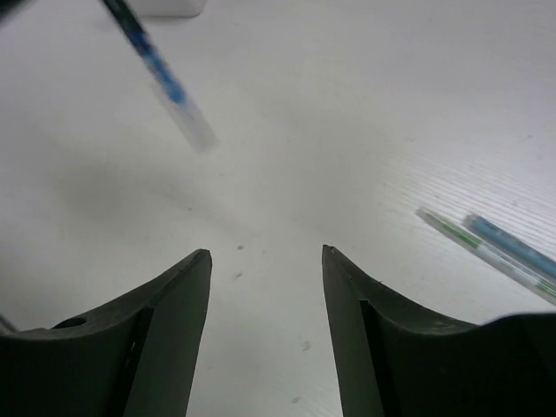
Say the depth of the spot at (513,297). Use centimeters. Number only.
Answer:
27.0
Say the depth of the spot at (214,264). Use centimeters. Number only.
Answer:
34.2
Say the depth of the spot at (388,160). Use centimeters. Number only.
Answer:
31.7
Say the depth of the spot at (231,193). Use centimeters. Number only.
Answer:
35.2
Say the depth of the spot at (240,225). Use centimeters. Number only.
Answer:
34.3
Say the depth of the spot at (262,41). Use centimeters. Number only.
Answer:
37.8
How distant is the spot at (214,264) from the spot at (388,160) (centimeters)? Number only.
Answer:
19.2
